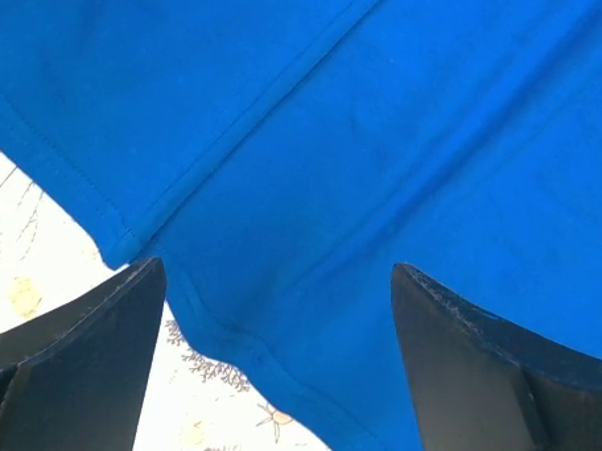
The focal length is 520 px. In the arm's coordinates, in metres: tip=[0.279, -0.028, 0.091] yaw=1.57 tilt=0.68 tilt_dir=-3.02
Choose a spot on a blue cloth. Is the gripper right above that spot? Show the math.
Blue cloth: pixel (285, 94)
Spot straight below the gripper: (294, 217)
Gap right in the picture ≈ -0.004 m
Gap up in the picture ≈ 0.051 m
Picture right, in the arm's axes = (cos(yaw), sin(yaw)) = (cos(1.57), sin(1.57)) = (0.001, 1.000)
Picture up, in the arm's axes = (-sin(yaw), cos(yaw)) = (-1.000, 0.001)
Move = gap right * picture right + gap up * picture up = -0.004 * (0.001, 1.000) + 0.051 * (-1.000, 0.001) = (-0.051, -0.004) m
Target = tip + move = (0.279, -0.028) + (-0.051, -0.004) = (0.228, -0.032) m
Distance to move = sqrt((-0.051)^2 + (-0.004)^2) = 0.051 m
Lined up (within 0.02 m)? 0.051 >= 0.02, so no
